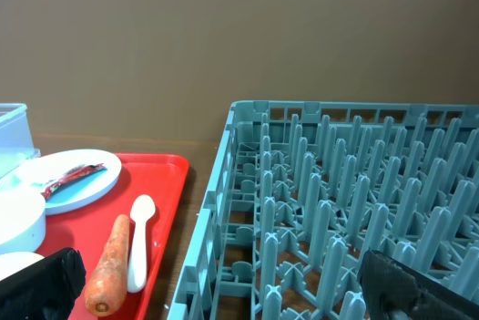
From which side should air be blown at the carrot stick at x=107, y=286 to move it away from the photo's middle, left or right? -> Right.
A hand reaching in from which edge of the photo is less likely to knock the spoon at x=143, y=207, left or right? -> Right.
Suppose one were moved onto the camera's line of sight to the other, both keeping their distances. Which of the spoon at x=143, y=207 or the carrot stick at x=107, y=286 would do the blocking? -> The carrot stick.
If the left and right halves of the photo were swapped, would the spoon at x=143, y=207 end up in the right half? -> Yes.
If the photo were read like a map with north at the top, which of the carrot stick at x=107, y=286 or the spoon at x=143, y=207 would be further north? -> The spoon.
